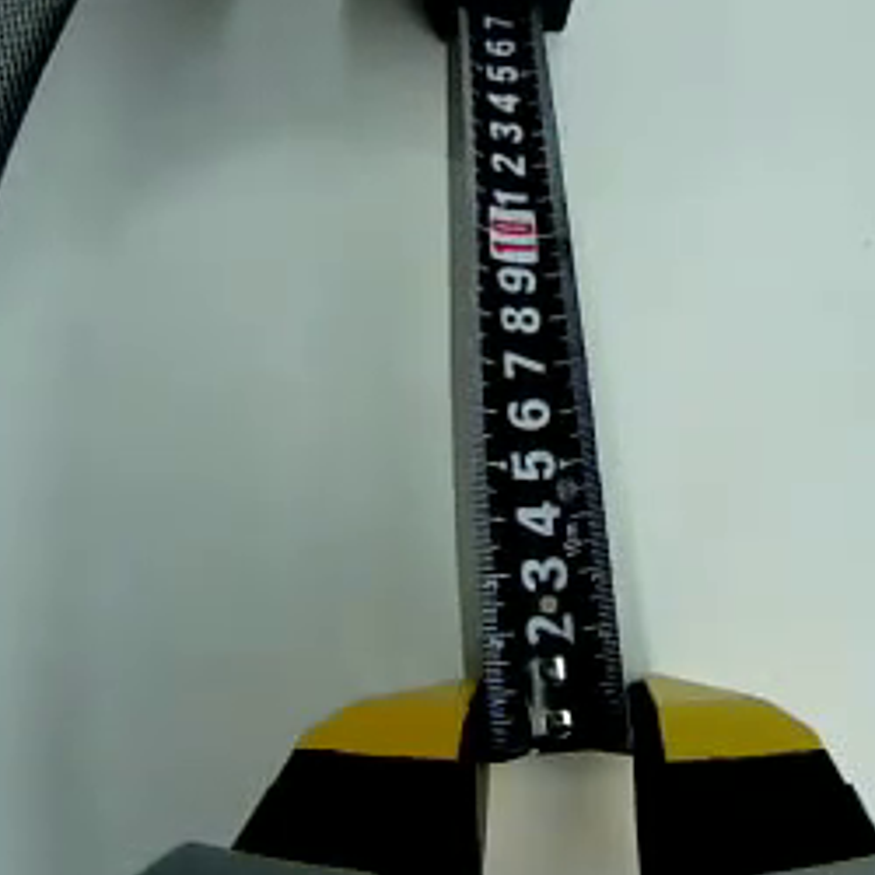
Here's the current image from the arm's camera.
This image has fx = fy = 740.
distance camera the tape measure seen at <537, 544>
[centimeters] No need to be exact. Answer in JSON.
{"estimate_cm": 12}
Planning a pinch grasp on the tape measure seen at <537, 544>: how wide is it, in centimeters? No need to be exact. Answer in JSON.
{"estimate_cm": 2}
